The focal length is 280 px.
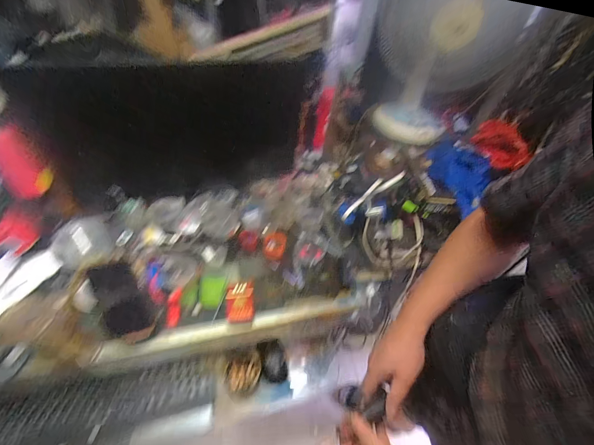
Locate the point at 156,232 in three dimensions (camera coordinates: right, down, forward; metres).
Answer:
(-0.346, 0.024, 0.679)

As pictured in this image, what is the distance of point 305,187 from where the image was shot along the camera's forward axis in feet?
2.884

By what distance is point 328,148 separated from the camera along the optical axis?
1.511 m

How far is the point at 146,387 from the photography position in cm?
60.3

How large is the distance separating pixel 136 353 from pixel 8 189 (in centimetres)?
39.0

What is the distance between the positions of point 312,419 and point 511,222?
115.0 cm

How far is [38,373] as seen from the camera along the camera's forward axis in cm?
51.2

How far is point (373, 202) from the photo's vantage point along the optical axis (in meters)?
0.900

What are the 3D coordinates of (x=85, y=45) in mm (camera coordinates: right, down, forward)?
(-483, -405, 631)

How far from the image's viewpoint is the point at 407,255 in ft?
2.862

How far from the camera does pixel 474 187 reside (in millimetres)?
801

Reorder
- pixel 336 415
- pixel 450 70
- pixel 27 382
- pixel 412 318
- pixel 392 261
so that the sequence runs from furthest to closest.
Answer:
pixel 336 415, pixel 450 70, pixel 392 261, pixel 27 382, pixel 412 318

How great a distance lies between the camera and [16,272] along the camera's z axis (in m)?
0.507

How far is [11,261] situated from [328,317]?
0.641m

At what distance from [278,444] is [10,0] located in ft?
5.313

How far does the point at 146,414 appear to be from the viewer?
604 mm

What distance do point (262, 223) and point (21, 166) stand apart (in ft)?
1.691

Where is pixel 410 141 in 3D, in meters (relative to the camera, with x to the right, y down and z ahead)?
(0.454, -0.327, 1.110)

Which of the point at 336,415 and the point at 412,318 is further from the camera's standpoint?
the point at 336,415

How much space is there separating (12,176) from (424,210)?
95.1cm

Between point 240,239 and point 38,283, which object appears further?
point 240,239

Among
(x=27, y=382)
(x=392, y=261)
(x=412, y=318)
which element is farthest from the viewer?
(x=392, y=261)

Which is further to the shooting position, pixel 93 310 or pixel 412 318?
pixel 93 310
